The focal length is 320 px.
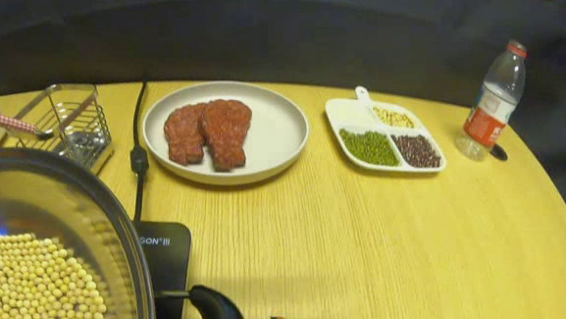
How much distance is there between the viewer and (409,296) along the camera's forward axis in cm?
26.1

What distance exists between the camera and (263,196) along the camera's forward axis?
33.9 centimetres

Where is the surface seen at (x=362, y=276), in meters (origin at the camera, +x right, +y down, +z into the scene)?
(0.081, 0.119, 0.275)

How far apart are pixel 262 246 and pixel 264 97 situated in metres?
0.268

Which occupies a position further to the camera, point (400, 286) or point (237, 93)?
point (237, 93)

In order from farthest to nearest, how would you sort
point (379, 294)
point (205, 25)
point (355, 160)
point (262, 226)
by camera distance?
point (205, 25) → point (355, 160) → point (262, 226) → point (379, 294)

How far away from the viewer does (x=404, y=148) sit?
0.425 metres

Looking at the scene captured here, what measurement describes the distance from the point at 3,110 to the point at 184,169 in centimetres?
42.2

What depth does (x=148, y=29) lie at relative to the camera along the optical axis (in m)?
0.441

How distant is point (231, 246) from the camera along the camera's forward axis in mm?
283

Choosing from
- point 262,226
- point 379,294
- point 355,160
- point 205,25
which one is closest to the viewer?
point 379,294

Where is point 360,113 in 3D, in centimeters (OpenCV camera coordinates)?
(12.3, -8.1, 47.7)

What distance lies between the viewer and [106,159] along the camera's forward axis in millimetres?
342

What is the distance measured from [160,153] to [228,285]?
195mm

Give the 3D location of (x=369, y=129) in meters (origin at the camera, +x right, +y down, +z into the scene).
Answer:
(0.128, -0.052, 0.449)

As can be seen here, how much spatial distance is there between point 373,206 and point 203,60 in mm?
373

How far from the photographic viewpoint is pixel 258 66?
52.3 centimetres

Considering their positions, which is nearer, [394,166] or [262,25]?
[394,166]

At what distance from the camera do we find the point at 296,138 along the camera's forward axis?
0.407 meters

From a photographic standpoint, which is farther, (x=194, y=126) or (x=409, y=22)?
(x=409, y=22)

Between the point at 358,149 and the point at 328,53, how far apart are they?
0.709 ft

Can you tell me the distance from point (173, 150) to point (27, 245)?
8.11 inches

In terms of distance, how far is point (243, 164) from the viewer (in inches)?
14.13
